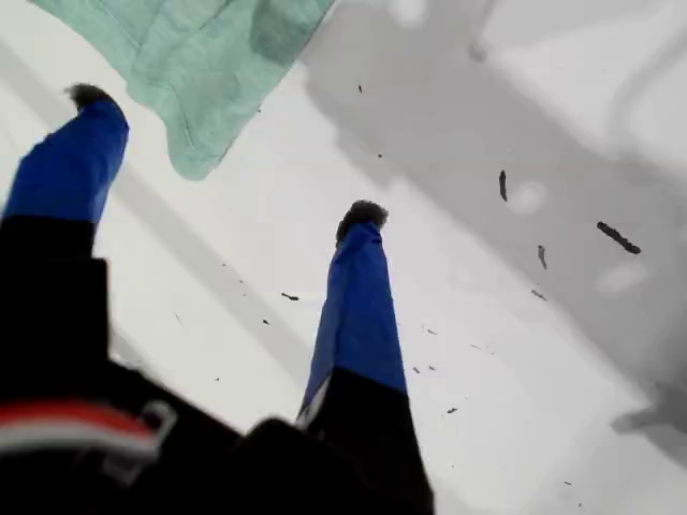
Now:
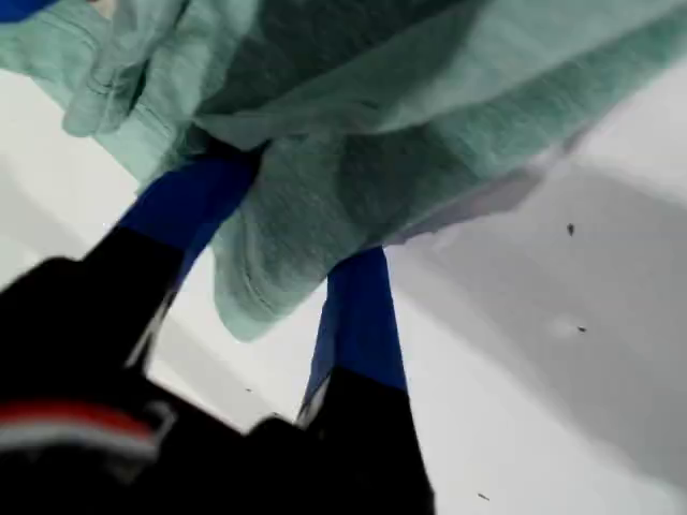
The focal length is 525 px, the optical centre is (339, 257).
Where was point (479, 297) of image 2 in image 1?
[356, 122]
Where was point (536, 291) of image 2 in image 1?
[382, 106]
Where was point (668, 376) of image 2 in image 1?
[463, 156]
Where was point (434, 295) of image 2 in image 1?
[334, 129]
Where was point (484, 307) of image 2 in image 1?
[360, 129]
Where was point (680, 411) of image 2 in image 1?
[478, 187]
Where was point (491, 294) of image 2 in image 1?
[362, 117]
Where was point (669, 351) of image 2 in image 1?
[458, 135]
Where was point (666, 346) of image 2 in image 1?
[455, 131]
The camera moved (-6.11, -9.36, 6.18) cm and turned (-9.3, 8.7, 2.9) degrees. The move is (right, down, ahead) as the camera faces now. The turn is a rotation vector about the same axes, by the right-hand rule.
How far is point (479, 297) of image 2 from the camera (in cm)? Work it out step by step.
In image 1: (356, 122)
Lens distortion: small
Corrected for the turn = (356, 122) rotated by (9.3, -8.7, -2.9) degrees = (265, 26)
Parallax in y = 26 − 297 = -271 px
Pixels from centre = 26 − 257 = -231 px
Depth = (focal length × move down − pixels from centre × move ahead) ÷ parallax = (525 × (-9.36) − (-231) × 6.18) ÷ (-271) = (-4914 − (-1427.58)) ÷ (-271) = -3486.42 ÷ (-271) = 12.9 cm
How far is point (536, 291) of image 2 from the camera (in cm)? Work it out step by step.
In image 1: (382, 106)
Lens distortion: small
Corrected for the turn = (382, 106) rotated by (9.3, -8.7, -2.9) degrees = (292, 8)
Parallax in y = 8 − 291 = -283 px
Pixels from centre = 8 − 257 = -249 px
Depth = (focal length × move down − pixels from centre × move ahead) ÷ parallax = (525 × (-9.36) − (-249) × 6.18) ÷ (-283) = (-4914 − (-1538.82)) ÷ (-283) = -3375.18 ÷ (-283) = 11.9 cm
